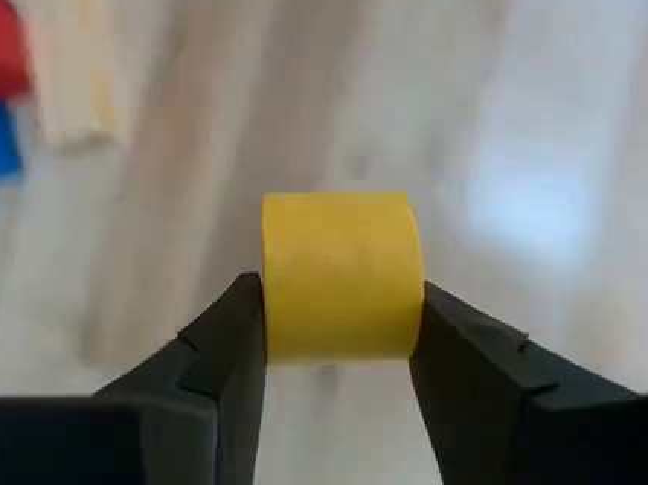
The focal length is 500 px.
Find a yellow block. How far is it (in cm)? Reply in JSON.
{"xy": [343, 269], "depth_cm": 9.0}
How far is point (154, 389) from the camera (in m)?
0.060
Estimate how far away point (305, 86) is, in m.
0.189
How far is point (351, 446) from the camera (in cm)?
17.2
